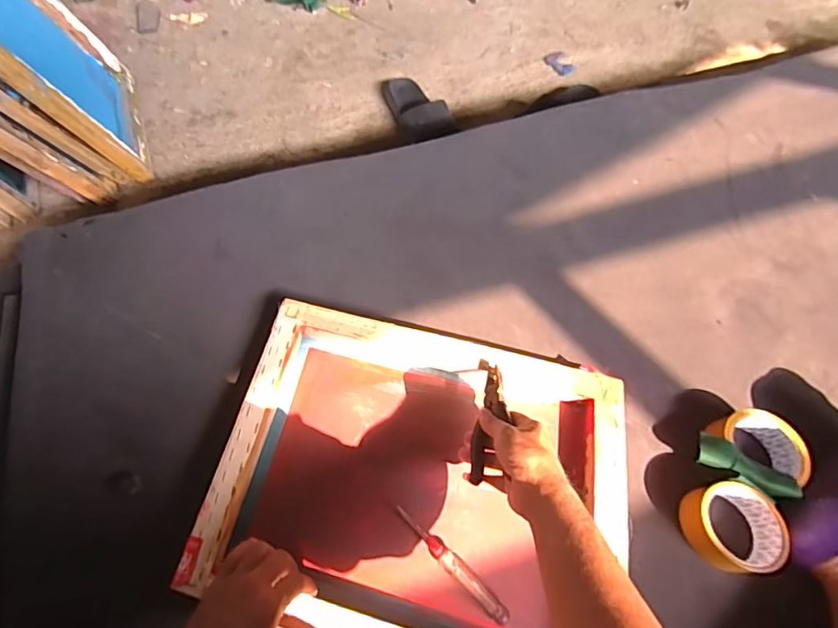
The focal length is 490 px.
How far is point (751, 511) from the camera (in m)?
0.542
